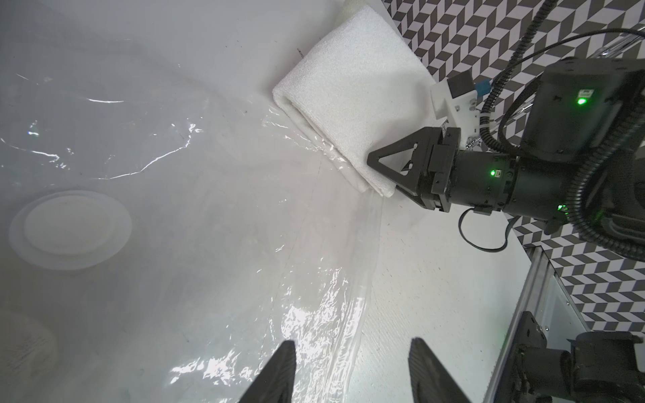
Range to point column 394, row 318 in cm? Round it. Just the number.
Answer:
28
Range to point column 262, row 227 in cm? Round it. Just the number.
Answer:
23
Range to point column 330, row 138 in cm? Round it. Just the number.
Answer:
29
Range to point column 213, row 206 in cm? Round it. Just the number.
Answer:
21
